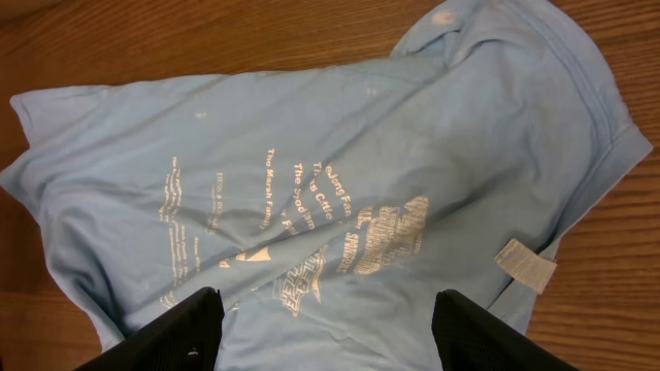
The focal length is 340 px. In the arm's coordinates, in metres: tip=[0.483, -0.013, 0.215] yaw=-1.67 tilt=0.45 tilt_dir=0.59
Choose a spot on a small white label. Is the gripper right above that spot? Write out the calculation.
Small white label: at (530, 269)
Where the gripper would land: (398, 202)
Gap right in the picture ≈ 0.106 m
Gap up in the picture ≈ -0.048 m
Picture right, in the arm's axes = (cos(yaw), sin(yaw)) = (cos(-1.67), sin(-1.67)) = (-0.099, -0.995)
Picture up, in the arm's axes = (-sin(yaw), cos(yaw)) = (0.995, -0.099)
Move = gap right × picture right + gap up × picture up = 0.106 × (-0.099, -0.995) + (-0.048) × (0.995, -0.099) = (-0.058, -0.101) m
Goal = tip + move = (0.483, -0.013) + (-0.058, -0.101) = (0.425, -0.114) m
Distance to move = √((-0.058)² + (-0.101)²) = 0.116 m
Lined up (within 0.02 m)? 0.116 ≥ 0.02, so no
